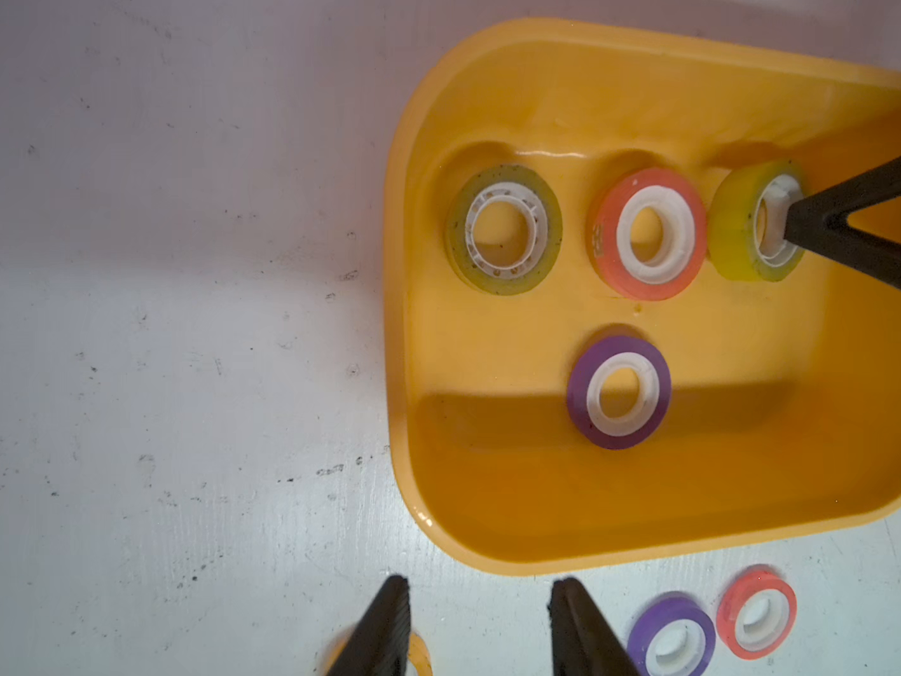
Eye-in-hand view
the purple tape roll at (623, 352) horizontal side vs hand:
right
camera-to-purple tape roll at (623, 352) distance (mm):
208
